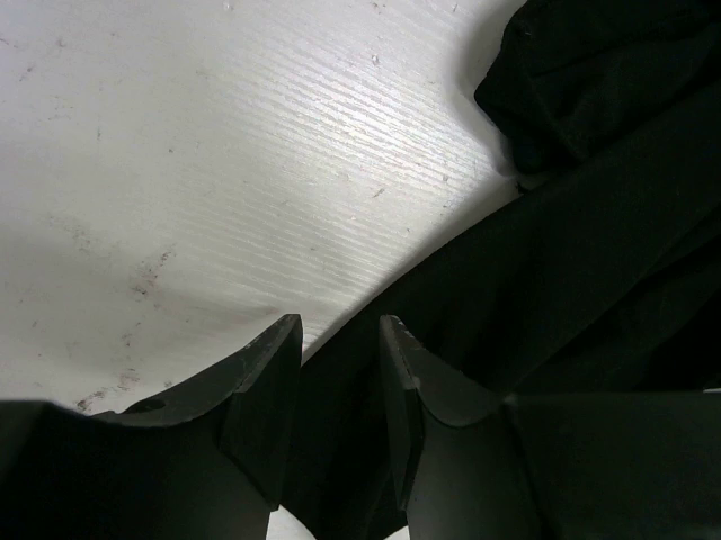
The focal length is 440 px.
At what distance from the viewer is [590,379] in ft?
0.67

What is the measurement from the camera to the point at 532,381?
7.78 inches

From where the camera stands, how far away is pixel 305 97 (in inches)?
5.70

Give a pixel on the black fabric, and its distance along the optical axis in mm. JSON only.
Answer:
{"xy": [586, 259], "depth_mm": 183}

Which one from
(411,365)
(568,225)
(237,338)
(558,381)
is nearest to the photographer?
(411,365)

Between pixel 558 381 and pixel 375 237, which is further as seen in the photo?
pixel 558 381

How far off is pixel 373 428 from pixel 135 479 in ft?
0.47

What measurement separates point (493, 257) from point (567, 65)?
0.08 metres

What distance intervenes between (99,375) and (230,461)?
96 millimetres

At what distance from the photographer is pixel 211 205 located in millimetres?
143

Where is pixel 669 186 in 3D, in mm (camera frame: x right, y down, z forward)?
(139, -40, 191)

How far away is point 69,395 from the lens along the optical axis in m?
0.14

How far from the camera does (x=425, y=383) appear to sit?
86mm

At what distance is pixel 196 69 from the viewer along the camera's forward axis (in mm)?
131

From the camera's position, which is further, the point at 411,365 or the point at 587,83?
the point at 587,83

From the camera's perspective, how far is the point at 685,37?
18.6cm

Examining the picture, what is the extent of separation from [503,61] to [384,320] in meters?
0.10

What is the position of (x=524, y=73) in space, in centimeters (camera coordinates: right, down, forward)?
(6.0, -7.1, 15.3)
